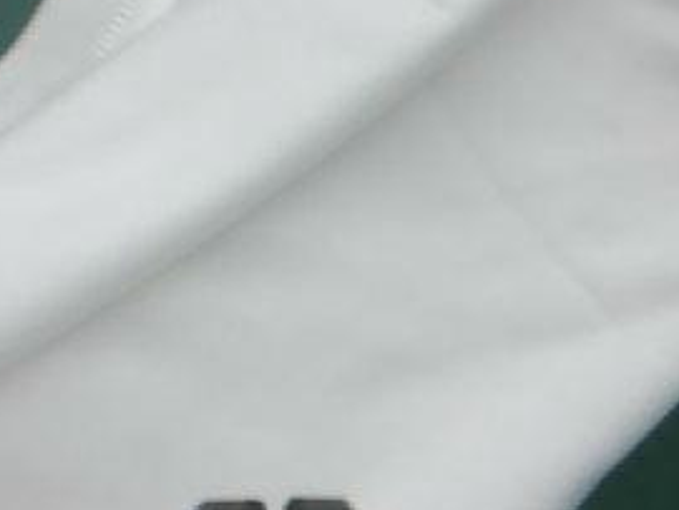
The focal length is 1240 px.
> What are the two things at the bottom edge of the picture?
Dark gripper fingertips
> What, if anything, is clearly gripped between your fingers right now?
Nothing clearly gripped
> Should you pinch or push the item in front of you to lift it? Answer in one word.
Pinch
> Which of pixel 622,111 or pixel 18,54 is the shorter distance from the camera? Tell me briefly.
Pixel 18,54.
> Estimate depth: pixel 330,187. Tell me briefly.
Around 289 mm.
